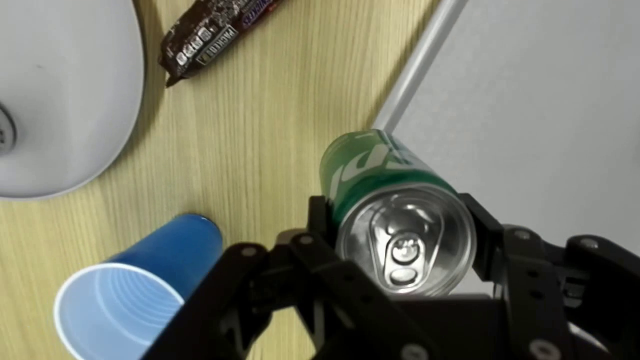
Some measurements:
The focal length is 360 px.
Compared with the point at (195, 131), is the point at (388, 191) farther from the camera? No.
How far off is the point at (311, 187) from whoever took this picture? I need it in inches. Use a full sentence. The point at (311, 187) has a depth from the camera of 12.9 in.
Quick one: depth of the point at (85, 147)? I need it in inches. Use a full sentence. The point at (85, 147) is at a depth of 12.6 in.
How far does the camera sit from the point at (55, 59)? I need it in inches. Use a full sentence. The range from the camera to the point at (55, 59) is 11.7 in.
Please give distance of the point at (388, 191) from the point at (85, 147). I need it in inches. Use a full sentence. Taking depth into account, the point at (388, 191) and the point at (85, 147) are 11.7 in apart.
Let me check the distance from the point at (383, 50) to the point at (311, 187). I need it in inches. Use a full sentence. From the point at (383, 50) to the point at (311, 187) it is 5.1 in.
Say the depth of the point at (383, 50). I need it in inches. Use a full sentence. The point at (383, 50) is at a depth of 11.4 in.
